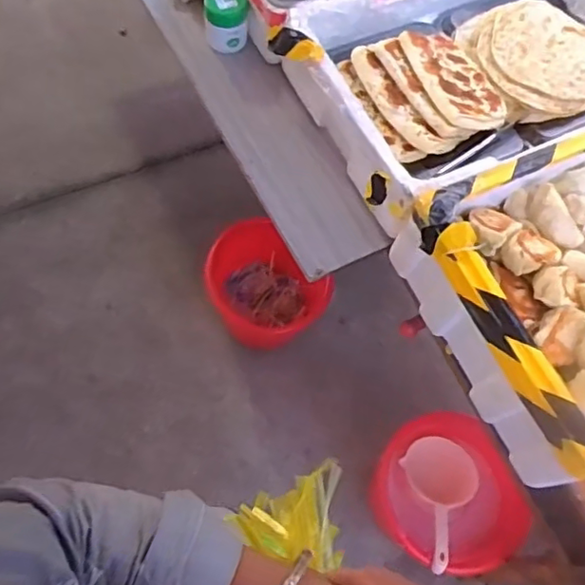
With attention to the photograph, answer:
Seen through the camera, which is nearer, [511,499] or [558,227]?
[558,227]

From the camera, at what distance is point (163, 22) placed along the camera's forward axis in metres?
1.14

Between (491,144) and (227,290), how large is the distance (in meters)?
0.76

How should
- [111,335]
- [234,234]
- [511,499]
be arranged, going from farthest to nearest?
[111,335], [234,234], [511,499]

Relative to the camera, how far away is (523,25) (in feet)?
3.44

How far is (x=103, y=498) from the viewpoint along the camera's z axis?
39.1cm

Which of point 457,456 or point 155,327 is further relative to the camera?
point 155,327

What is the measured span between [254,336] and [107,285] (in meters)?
0.47

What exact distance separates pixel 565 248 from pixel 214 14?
68.9cm

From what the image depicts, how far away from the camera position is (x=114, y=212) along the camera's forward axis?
5.531 feet

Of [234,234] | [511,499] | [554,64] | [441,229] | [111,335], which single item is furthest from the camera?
[111,335]

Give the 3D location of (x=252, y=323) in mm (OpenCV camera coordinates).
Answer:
(-101, 78, 1457)

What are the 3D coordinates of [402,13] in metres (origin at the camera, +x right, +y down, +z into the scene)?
(0.196, -0.499, 1.080)

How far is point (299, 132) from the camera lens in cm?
100.4

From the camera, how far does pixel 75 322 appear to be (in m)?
1.58

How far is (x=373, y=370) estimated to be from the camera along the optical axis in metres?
1.60

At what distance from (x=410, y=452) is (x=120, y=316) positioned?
85.4cm

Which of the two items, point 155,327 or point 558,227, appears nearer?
point 558,227

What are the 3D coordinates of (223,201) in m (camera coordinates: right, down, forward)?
(-0.199, -0.260, 1.696)

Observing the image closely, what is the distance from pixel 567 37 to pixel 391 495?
0.92 m

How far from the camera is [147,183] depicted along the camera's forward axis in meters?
1.73

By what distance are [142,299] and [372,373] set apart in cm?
67.1

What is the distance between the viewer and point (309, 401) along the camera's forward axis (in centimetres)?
155.2
